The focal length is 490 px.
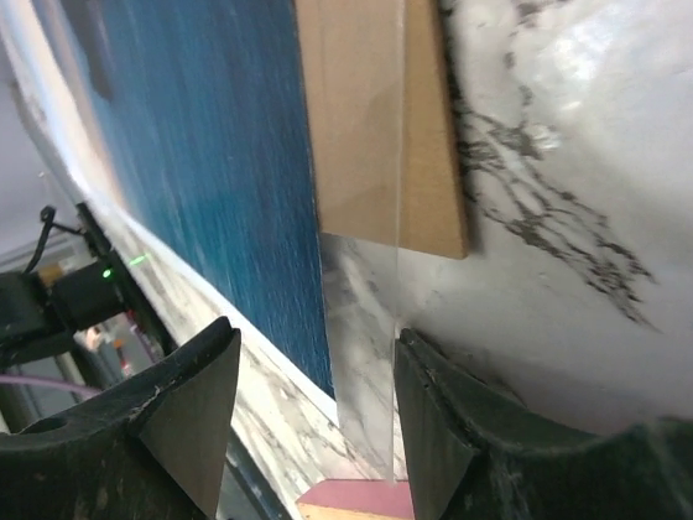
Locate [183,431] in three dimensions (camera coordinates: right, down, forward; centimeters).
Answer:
(-3.1, 3.2, 9.0)

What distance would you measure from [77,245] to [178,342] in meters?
0.22

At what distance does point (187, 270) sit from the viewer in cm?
30.2

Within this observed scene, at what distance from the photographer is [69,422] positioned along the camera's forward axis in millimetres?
72

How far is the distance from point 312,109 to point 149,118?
0.451 feet

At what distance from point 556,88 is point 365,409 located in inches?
5.75

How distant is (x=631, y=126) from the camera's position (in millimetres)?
77

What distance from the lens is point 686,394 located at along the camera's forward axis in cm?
8.9

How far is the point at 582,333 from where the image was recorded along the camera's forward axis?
0.330 ft

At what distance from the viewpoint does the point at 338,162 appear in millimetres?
134

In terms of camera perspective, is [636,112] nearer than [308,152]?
Yes

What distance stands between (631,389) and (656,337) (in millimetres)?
15

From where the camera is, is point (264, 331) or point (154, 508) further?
point (264, 331)

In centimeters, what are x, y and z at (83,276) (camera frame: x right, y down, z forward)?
(-27.2, 1.7, 49.1)

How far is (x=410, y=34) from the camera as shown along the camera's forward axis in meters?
0.10

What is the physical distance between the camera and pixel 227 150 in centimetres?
18.3

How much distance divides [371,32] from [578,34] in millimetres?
44

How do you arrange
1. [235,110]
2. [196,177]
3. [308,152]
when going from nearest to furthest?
[308,152] → [235,110] → [196,177]

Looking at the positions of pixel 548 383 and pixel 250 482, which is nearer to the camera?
pixel 548 383

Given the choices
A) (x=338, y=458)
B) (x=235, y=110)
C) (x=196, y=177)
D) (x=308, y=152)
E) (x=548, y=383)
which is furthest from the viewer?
(x=338, y=458)

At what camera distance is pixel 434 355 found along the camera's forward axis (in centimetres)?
11.2

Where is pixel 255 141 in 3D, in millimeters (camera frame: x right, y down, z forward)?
(-31, -40, 163)

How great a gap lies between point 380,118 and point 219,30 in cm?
7.1
